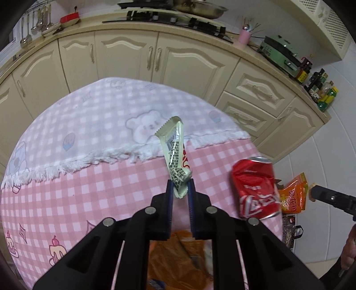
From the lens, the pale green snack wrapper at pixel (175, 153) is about 12.5 centimetres away.
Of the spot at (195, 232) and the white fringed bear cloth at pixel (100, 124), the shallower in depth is the spot at (195, 232).
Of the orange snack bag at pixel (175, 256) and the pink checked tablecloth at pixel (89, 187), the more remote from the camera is the pink checked tablecloth.
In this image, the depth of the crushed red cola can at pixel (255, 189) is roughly 16.7 centimetres.
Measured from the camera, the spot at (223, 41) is 46.0 centimetres away.
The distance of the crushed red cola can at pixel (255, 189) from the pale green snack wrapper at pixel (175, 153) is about 13.2 centimetres.
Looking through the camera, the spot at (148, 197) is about 16.6 centimetres away.
